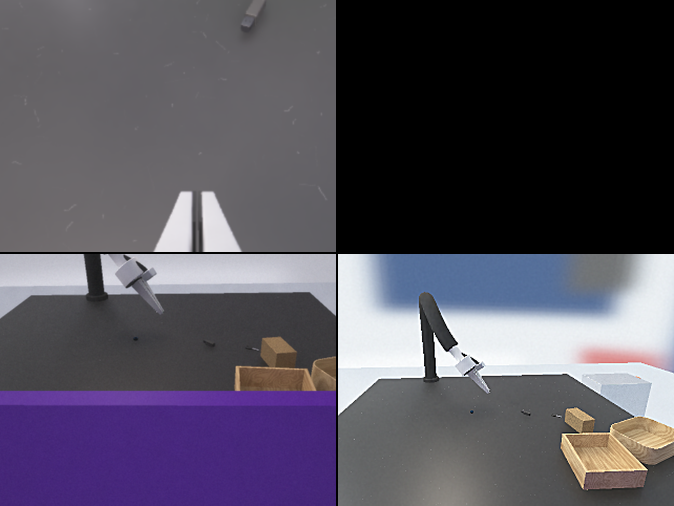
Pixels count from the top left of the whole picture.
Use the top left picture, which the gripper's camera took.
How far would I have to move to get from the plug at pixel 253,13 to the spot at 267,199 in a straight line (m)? 0.150 meters
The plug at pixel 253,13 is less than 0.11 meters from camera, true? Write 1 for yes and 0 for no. 0
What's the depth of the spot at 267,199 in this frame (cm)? 16.1 centimeters
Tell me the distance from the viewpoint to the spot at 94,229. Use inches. 6.6 inches
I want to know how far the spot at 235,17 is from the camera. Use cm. 24.4 centimeters
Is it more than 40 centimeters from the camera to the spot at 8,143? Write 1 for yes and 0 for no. 0
